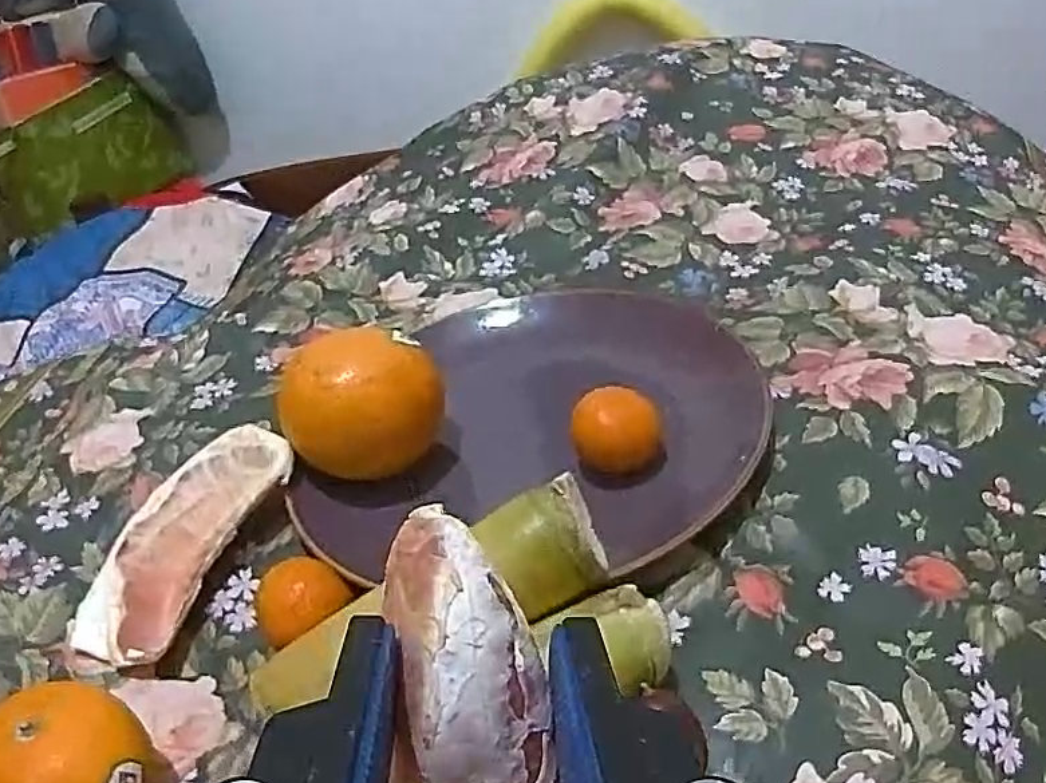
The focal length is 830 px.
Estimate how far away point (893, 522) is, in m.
0.26
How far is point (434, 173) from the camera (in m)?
0.66
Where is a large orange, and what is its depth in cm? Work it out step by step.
Location: (356, 394)
Endpoints: (277, 403), (443, 403)
Apparent size = 443 - 277 = 166 px
Physical size ~ 6.6 cm
Distance = focal length * physical size / apparent size = 830 * 6.6 / 166 = 33.0 cm
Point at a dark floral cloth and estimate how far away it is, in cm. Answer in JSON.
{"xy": [997, 598], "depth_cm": 23.4}
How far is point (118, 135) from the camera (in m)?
1.56
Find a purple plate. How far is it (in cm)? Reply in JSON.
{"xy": [521, 363], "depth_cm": 38.1}
